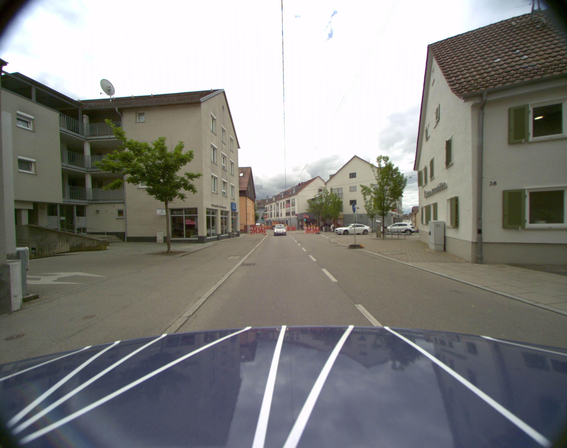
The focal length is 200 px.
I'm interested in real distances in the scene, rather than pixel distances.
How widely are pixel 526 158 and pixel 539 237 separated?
232 centimetres

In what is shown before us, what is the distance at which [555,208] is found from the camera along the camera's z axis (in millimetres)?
8325

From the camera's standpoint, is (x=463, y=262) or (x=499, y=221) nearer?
(x=499, y=221)

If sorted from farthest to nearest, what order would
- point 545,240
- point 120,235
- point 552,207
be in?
point 120,235, point 552,207, point 545,240

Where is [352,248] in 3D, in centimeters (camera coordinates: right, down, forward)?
(468, 155, 1366)

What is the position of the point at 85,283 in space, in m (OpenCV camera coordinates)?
(-5.85, 1.67, 5.85)

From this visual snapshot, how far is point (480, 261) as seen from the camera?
20.7 feet

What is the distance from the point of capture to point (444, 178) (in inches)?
364

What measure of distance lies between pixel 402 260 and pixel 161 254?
12160 millimetres

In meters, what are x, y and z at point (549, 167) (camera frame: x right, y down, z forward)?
(7.54, -1.66, 5.68)

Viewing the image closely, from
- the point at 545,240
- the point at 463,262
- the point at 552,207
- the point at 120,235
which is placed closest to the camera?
the point at 545,240

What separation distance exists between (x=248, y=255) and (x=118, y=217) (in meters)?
13.7

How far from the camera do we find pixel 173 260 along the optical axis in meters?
9.38

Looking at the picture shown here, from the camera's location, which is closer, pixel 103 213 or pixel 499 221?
pixel 499 221

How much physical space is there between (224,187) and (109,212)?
32.2ft

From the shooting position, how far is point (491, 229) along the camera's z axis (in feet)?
20.4

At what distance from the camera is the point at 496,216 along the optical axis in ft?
20.2

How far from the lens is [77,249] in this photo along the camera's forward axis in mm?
11818

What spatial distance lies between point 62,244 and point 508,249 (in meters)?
21.0

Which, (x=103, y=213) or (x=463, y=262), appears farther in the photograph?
(x=103, y=213)

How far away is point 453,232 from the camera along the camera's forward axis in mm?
7980

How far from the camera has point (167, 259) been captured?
9.73 m

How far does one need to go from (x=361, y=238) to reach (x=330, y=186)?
22189 mm
